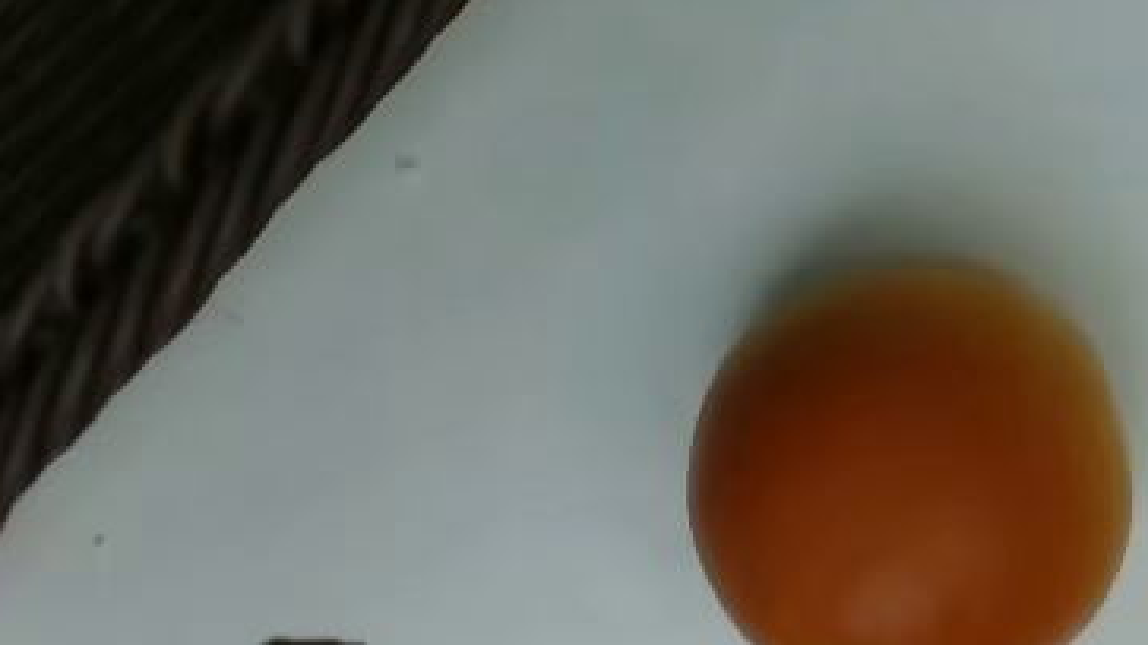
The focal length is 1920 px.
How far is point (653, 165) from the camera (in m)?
0.329
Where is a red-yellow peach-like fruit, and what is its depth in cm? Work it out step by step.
Pixel: (909, 482)
Edge pixels: (691, 486), (1130, 486)
Apparent size = 1130 - 691 = 439 px
Actual size ≈ 6.5 cm
Distance from the camera = focal length × actual size / apparent size = 1920 × 6.5 / 439 = 28.4 cm
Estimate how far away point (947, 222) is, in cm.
32.1
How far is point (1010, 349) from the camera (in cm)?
27.8
